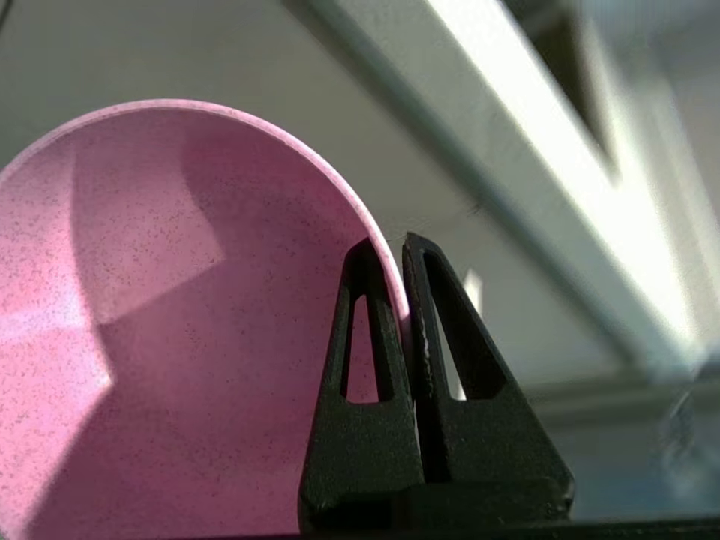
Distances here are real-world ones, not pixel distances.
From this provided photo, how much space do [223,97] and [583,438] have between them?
22.17 inches

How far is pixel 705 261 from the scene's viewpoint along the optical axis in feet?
1.82

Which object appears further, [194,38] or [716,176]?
[716,176]

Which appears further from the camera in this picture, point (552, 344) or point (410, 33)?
point (552, 344)

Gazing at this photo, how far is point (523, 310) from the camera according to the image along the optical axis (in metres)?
0.52

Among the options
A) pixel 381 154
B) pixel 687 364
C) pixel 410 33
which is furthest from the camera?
pixel 687 364

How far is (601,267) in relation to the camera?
42.8 centimetres

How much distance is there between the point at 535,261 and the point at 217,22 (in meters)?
0.33

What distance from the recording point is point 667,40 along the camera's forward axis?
0.79m

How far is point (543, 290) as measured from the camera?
1.607ft

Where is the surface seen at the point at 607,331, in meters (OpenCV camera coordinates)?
(0.267, 0.067, 0.525)

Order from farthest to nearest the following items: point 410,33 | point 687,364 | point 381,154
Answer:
point 687,364, point 381,154, point 410,33

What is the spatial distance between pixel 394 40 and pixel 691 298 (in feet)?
1.49

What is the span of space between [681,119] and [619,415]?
0.42 m

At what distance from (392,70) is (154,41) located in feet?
0.53

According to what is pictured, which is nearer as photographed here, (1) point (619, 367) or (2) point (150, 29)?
(2) point (150, 29)

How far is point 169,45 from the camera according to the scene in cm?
33.1

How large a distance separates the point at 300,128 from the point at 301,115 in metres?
0.01

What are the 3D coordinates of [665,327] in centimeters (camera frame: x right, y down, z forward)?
(31.6, 6.0, 50.3)

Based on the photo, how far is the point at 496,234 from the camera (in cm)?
43.4

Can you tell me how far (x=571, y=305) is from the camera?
0.50 metres

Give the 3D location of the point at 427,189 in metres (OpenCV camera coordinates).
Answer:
(0.054, -0.066, 0.403)

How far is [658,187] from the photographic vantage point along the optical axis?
638 mm
